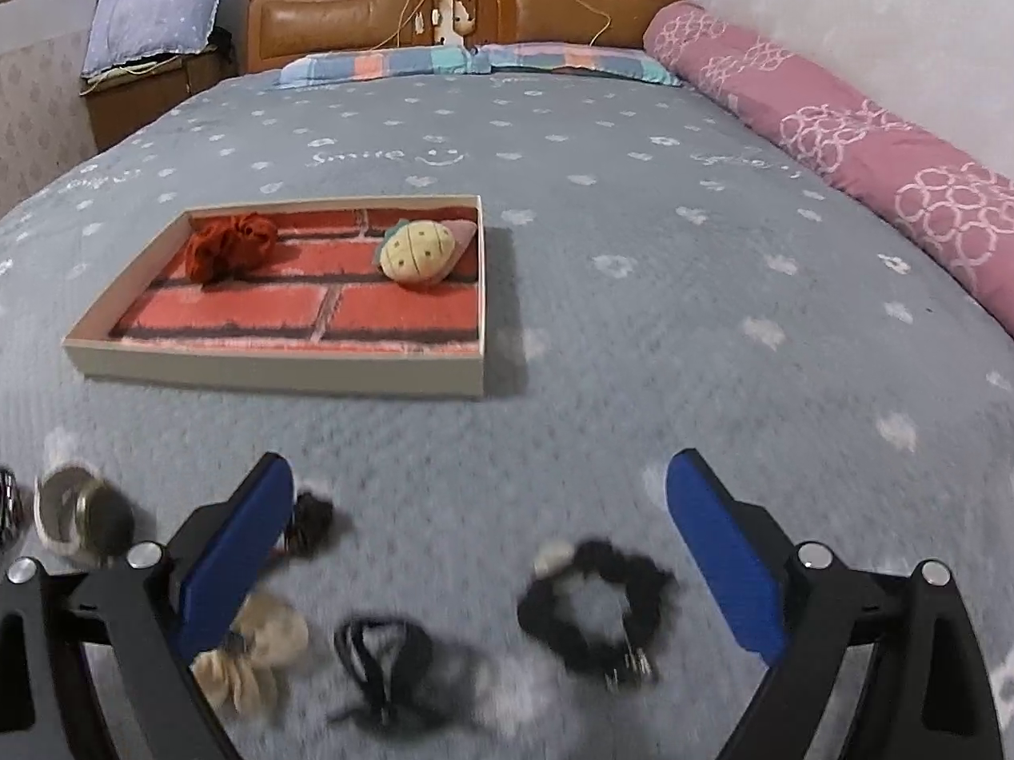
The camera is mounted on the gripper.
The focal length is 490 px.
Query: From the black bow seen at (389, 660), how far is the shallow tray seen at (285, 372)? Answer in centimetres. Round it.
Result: 18
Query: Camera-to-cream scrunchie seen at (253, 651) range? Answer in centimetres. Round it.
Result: 15
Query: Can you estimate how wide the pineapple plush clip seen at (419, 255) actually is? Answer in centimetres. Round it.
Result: 7
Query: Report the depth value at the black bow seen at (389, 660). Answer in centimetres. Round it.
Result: 17
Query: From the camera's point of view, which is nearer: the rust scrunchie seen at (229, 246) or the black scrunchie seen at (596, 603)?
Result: black scrunchie
